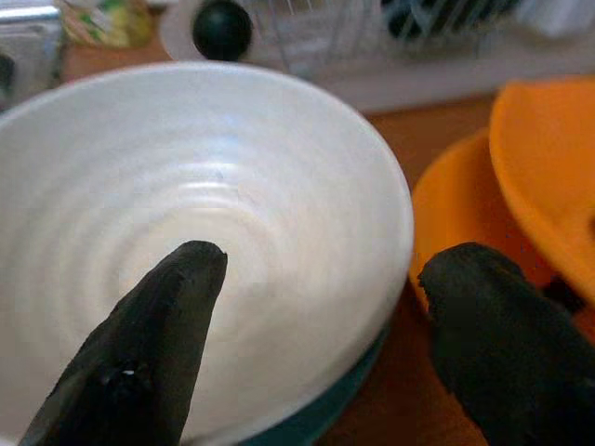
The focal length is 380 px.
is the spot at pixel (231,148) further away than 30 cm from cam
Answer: no
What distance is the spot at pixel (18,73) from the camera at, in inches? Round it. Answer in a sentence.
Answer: Measured from the camera, the spot at pixel (18,73) is 13 in away.
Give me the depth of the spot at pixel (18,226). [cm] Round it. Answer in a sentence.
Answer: The distance between the lens and the spot at pixel (18,226) is 15 cm.
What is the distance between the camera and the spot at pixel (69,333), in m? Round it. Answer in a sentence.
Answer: Seen from the camera, the spot at pixel (69,333) lies at a depth of 0.14 m.
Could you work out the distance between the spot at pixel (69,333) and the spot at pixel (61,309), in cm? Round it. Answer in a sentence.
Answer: Taking depth into account, the spot at pixel (69,333) and the spot at pixel (61,309) are 1 cm apart.
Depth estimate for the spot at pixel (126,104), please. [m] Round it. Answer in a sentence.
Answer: The camera is separated from the spot at pixel (126,104) by 0.17 m.
